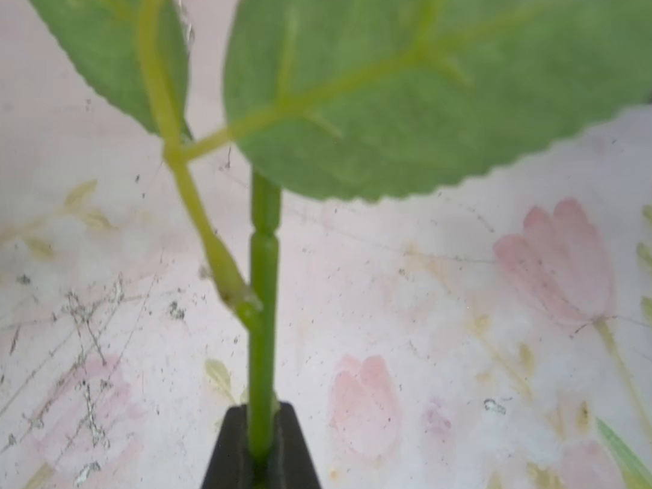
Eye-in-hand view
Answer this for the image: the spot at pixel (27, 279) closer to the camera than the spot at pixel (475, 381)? Yep
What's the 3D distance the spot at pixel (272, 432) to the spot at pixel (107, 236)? 25.4 cm
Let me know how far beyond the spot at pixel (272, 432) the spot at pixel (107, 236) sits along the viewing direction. 19.8 cm
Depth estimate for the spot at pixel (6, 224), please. 26.3 cm
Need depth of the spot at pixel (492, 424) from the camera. 35.2 cm
